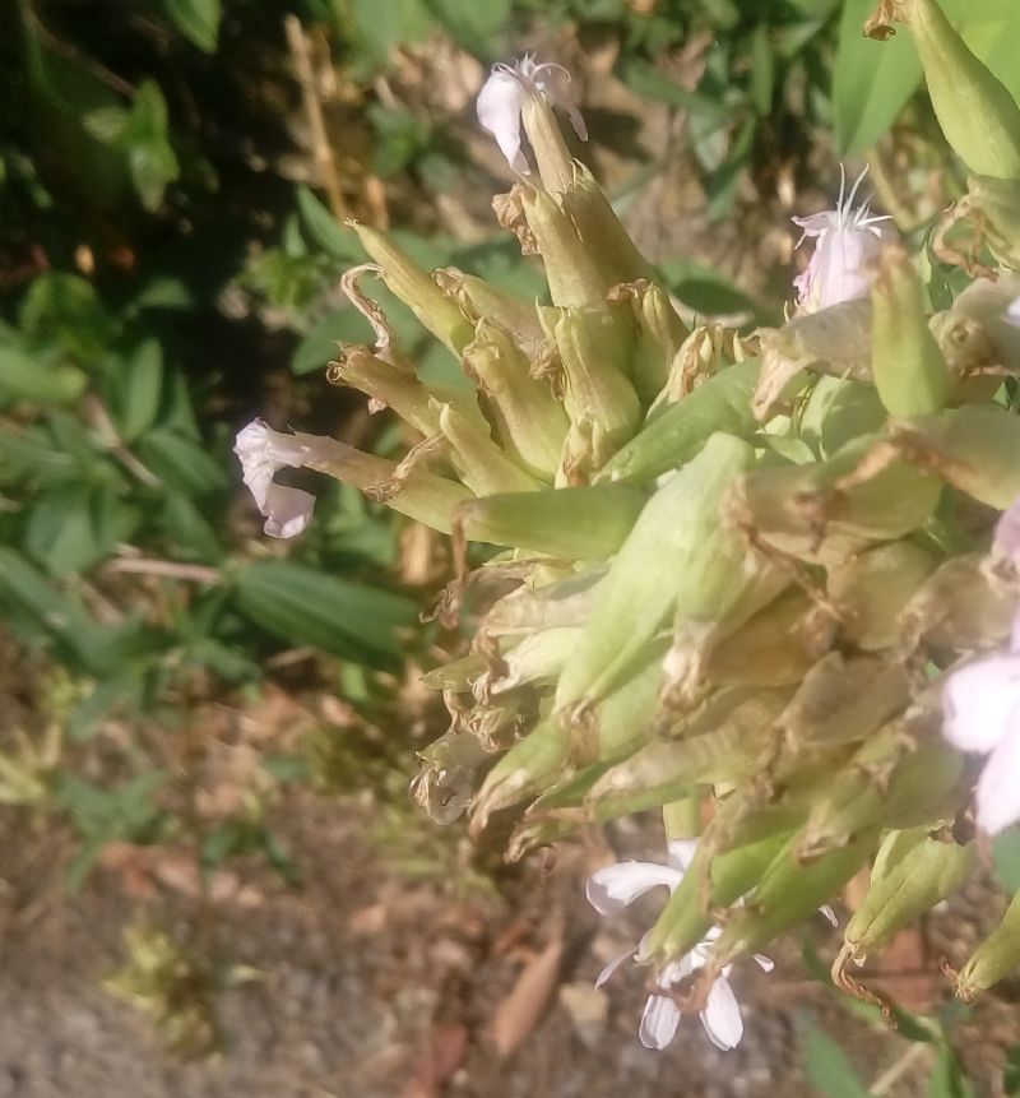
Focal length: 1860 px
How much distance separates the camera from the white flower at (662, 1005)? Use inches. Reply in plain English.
The depth of the white flower at (662, 1005) is 7.0 in.

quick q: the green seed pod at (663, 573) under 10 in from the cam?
yes

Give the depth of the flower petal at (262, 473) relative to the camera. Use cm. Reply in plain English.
From where the picture was taken, the flower petal at (262, 473) is about 16.2 cm away.

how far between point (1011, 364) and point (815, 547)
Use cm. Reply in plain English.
The distance of point (1011, 364) from point (815, 547) is about 2.3 cm.

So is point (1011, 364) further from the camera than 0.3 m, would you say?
no

